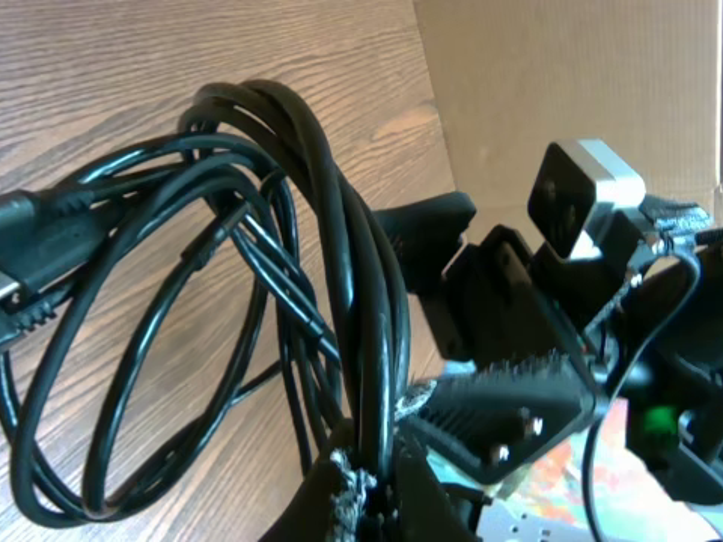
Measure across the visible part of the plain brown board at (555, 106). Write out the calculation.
True size ≈ 42.9 cm
Opposite edges: (439, 106), (716, 106)
Size in the image = 716 - 439 = 277 px
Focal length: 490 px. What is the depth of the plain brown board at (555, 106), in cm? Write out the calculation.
Distance = focal length * true size / size in the image = 490 * 42.9 / 277 = 75.9 cm
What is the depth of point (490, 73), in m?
0.829
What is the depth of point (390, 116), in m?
0.737
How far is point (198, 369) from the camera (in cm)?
42.2
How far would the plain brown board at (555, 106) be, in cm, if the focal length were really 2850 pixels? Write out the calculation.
Distance = focal length * true size / size in the image = 2850 * 42.9 / 277 = 441.4 cm
